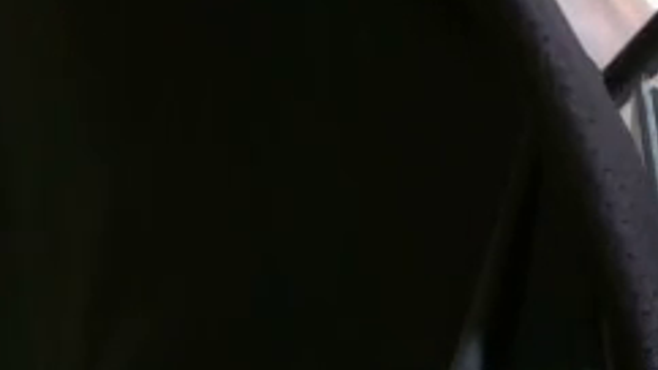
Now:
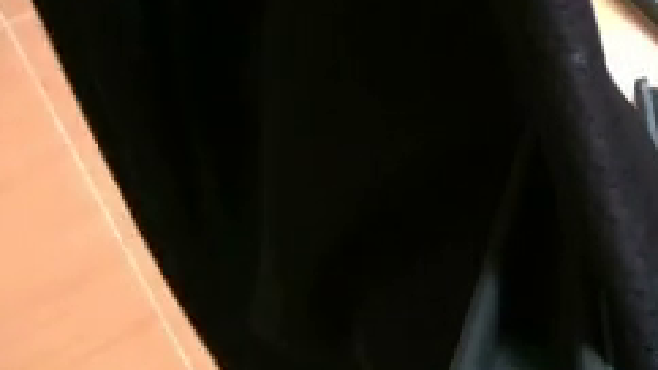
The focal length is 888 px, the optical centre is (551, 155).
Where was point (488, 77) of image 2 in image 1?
moved
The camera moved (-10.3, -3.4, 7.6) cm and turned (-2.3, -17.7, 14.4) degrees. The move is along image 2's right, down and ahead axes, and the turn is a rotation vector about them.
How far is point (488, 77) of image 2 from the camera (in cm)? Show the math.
Match in image 1: it moved, so can't triangulate
Depth: about 13.8 cm
